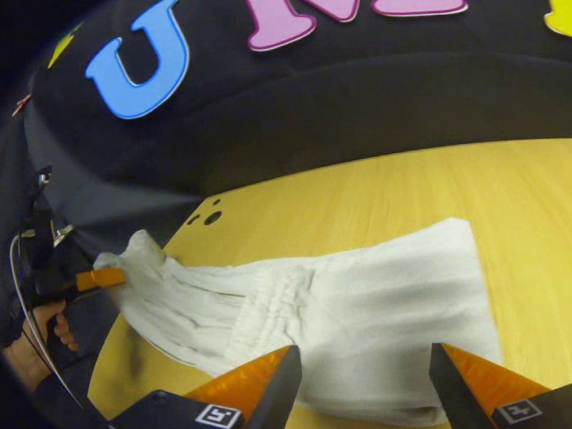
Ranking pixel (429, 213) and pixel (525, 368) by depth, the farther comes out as pixel (429, 213).
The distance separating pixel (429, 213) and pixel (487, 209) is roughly three inches.
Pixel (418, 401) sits five inches from the camera.
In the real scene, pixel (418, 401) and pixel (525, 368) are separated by four inches, point to point.
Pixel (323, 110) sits eighteen inches from the camera.
